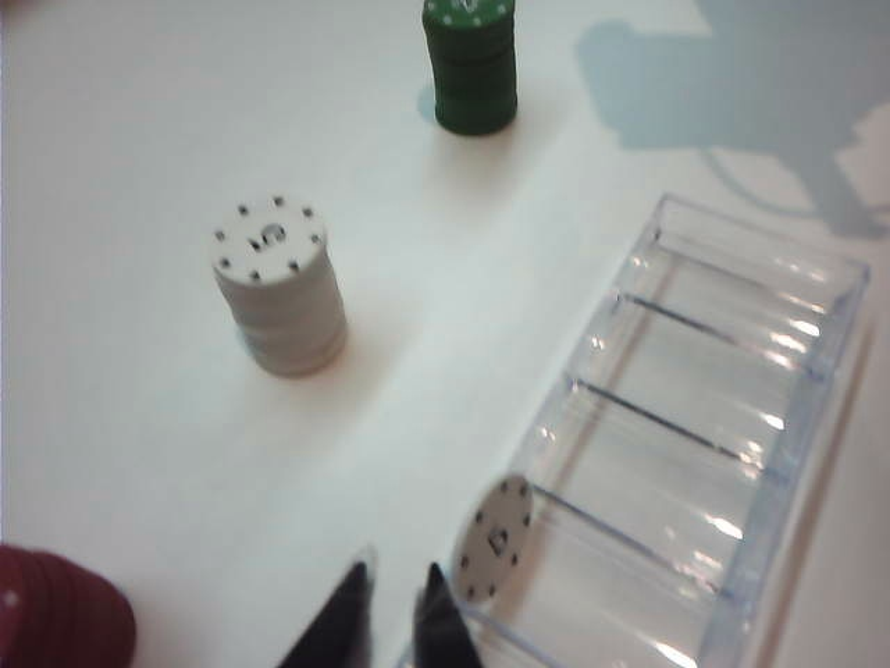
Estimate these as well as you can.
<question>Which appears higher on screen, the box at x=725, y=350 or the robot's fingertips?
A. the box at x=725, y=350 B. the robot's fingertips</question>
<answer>A</answer>
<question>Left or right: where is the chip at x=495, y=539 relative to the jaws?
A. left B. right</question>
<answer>B</answer>
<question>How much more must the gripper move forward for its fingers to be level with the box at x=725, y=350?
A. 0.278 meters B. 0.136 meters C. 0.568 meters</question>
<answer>B</answer>
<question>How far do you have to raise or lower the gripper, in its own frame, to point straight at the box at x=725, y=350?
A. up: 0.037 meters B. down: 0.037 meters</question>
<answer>B</answer>
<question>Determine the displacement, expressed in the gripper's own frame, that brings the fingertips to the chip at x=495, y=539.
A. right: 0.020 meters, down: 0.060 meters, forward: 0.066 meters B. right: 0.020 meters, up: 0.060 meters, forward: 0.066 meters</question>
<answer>A</answer>
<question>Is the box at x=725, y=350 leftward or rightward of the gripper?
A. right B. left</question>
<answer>A</answer>
